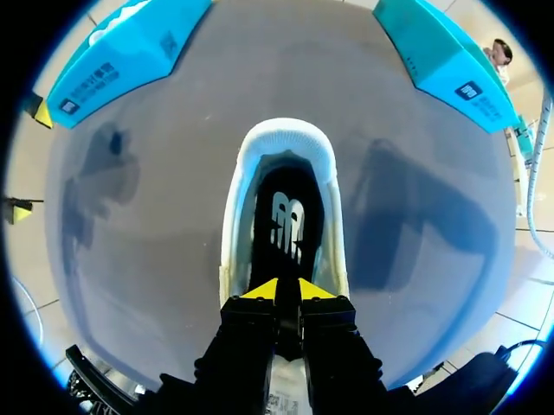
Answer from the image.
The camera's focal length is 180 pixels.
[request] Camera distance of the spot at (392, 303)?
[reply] 202 millimetres
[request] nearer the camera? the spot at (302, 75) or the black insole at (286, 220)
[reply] the black insole at (286, 220)
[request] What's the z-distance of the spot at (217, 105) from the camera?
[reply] 181 millimetres
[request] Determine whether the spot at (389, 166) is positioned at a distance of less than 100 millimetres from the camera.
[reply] no
